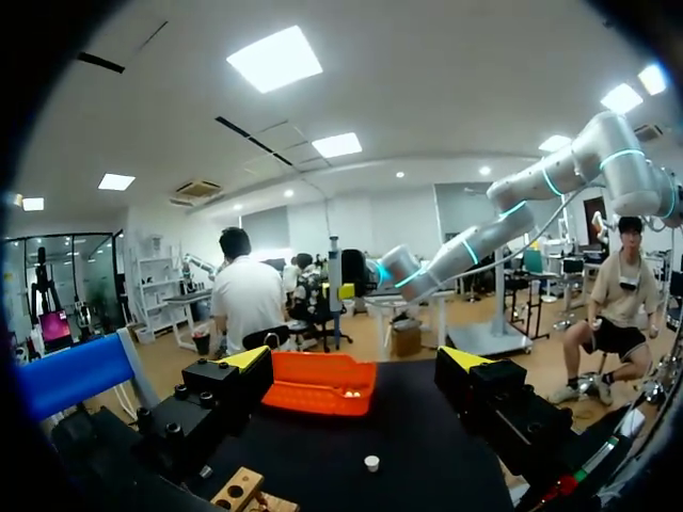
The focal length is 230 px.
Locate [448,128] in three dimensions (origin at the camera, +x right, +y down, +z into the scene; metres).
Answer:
(1.314, -1.881, 2.472)

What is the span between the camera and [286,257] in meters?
5.68

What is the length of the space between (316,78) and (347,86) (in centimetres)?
32.1

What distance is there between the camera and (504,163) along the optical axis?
329.8 centimetres

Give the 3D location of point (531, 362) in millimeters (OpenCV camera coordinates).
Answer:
(1624, 867, 1431)

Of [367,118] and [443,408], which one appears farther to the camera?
[367,118]

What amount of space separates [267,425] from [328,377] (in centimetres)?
21.7

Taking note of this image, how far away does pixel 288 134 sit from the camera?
7.800 feet

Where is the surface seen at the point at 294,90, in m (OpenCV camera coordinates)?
(-0.527, -1.599, 1.545)

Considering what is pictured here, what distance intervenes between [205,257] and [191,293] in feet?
8.13

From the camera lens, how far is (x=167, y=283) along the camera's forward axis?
346.3 cm

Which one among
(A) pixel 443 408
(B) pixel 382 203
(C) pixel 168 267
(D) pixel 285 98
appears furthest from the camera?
(B) pixel 382 203

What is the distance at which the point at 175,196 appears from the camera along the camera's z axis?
10.629 ft

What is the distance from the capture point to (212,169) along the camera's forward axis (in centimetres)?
275.4

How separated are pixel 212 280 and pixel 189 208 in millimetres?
3077

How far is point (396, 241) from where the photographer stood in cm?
515.5

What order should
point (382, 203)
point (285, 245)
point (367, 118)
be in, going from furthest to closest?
point (285, 245)
point (382, 203)
point (367, 118)

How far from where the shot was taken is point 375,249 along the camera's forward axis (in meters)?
5.26

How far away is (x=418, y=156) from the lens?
3373mm

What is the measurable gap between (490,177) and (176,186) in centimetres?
641.4

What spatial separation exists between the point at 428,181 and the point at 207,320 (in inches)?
226.95

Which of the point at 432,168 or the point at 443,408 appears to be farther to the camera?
the point at 432,168

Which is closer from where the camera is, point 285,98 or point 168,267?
point 285,98
